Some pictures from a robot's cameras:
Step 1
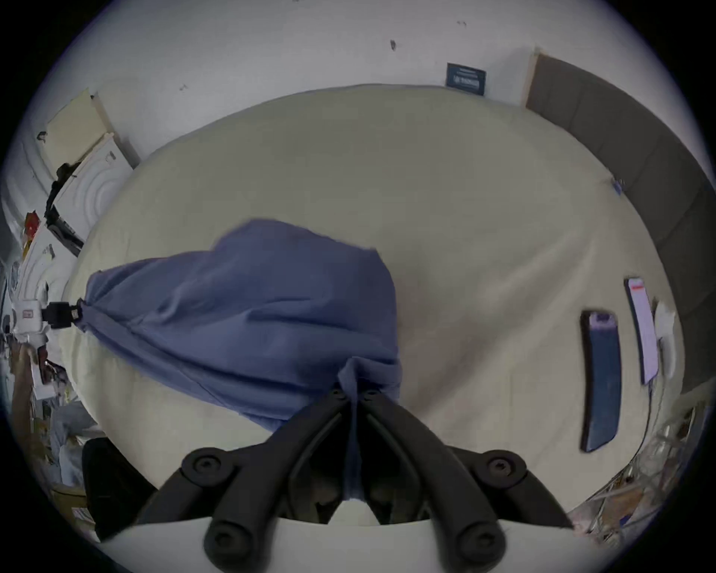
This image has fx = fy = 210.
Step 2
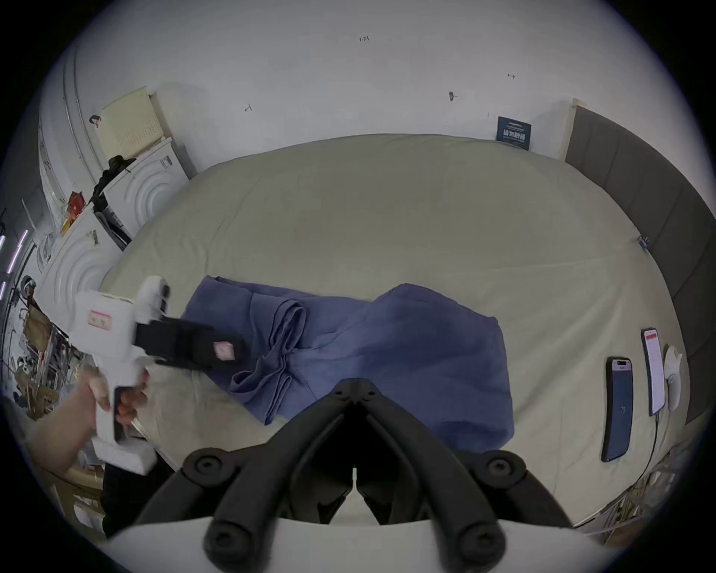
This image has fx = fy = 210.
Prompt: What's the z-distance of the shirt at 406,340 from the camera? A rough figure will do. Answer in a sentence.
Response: The shirt at 406,340 sits about 17 centimeters away.

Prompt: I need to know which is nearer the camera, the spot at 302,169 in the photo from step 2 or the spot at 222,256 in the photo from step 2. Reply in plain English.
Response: Should be the spot at 222,256 in the photo from step 2.

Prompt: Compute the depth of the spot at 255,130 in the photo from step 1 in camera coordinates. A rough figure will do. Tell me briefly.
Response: 38 centimeters from the camera.

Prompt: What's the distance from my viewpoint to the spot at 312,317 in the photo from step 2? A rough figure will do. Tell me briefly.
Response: 23 centimeters from the camera.

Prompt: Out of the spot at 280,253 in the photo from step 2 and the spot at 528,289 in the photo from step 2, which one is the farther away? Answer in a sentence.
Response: The spot at 280,253 in the photo from step 2 is more distant.

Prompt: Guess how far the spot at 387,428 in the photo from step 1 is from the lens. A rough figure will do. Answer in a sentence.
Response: The depth is 7 centimeters.

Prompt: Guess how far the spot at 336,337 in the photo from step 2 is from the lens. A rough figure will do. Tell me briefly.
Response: Looks like 20 centimeters.

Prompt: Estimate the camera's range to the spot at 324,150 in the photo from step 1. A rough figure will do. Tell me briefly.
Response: 28 centimeters or so.

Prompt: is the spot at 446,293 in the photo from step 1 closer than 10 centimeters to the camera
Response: Nope

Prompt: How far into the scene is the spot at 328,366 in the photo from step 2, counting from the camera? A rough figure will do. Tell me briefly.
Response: Somewhere near 19 centimeters.

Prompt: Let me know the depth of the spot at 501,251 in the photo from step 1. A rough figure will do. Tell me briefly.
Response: Somewhere near 17 centimeters.

